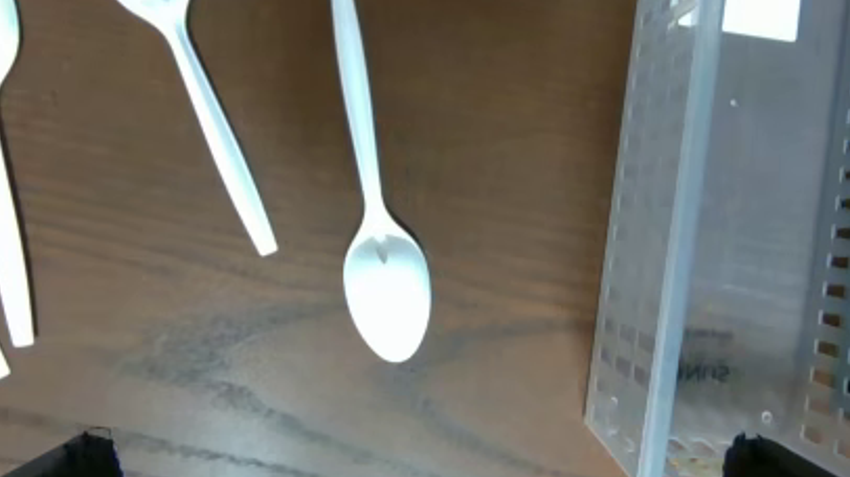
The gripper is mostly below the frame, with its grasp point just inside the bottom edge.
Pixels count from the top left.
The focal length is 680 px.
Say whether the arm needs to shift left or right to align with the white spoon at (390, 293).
Left
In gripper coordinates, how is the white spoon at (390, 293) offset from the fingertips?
11 mm left, 84 mm down, 188 mm forward
